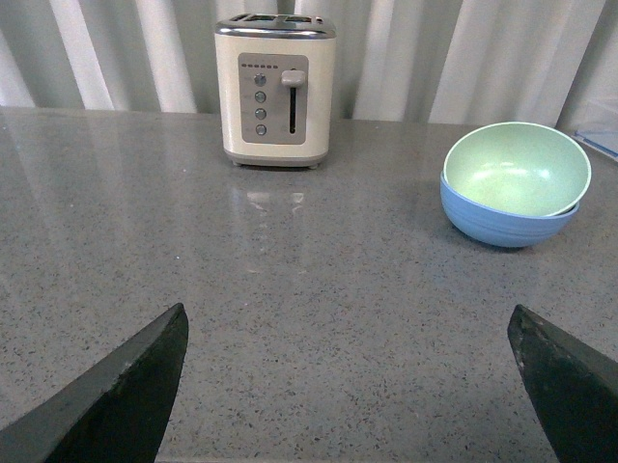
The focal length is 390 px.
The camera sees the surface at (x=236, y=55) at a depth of forty-five centimetres.
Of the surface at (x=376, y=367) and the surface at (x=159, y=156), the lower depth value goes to the surface at (x=376, y=367).
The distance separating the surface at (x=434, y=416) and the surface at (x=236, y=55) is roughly forty-two centimetres.
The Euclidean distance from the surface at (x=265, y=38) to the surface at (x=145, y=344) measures forty-four centimetres.
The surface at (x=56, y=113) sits seventy-eight centimetres from the camera.
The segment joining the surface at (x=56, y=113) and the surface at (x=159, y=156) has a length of thirty-six centimetres.
